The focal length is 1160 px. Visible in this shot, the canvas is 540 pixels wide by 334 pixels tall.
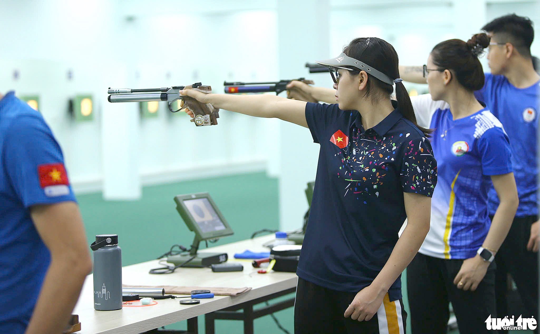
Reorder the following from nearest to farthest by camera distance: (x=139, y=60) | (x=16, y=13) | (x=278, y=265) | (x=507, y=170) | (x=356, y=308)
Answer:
(x=356, y=308), (x=507, y=170), (x=278, y=265), (x=16, y=13), (x=139, y=60)

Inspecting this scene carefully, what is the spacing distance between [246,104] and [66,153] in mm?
15569

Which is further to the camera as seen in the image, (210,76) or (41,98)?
(210,76)

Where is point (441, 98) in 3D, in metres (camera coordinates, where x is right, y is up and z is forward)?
(0.66, 0.27, 4.48)

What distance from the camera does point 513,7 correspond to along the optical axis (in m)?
17.6

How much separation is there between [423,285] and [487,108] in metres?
0.73

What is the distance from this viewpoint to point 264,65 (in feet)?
85.8

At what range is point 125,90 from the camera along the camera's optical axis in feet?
15.0

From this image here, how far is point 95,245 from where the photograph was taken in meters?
3.91

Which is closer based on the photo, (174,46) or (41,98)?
(41,98)

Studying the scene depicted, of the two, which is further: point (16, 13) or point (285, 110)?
point (16, 13)

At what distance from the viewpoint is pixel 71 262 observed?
2248 mm

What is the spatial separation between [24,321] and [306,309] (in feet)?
4.20

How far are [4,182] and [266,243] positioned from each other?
399 centimetres

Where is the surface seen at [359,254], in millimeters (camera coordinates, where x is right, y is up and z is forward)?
(259, -253, 3338)

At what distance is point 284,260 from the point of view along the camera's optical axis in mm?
4930

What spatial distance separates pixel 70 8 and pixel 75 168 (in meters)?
2.76

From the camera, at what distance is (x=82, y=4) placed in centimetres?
1911

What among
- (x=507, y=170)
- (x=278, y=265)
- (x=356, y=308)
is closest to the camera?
(x=356, y=308)

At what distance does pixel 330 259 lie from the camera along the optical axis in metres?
3.36

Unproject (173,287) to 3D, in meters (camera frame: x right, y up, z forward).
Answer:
(-0.37, -0.47, 4.48)

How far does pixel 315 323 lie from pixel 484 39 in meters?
1.64

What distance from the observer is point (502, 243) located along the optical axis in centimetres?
479
